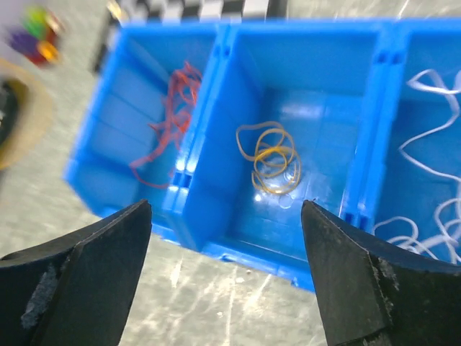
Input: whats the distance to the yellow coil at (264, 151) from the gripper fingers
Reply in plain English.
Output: 21.7 centimeters.
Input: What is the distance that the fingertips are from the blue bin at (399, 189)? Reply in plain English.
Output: 22.9 centimeters away.
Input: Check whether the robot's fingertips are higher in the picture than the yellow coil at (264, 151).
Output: No.
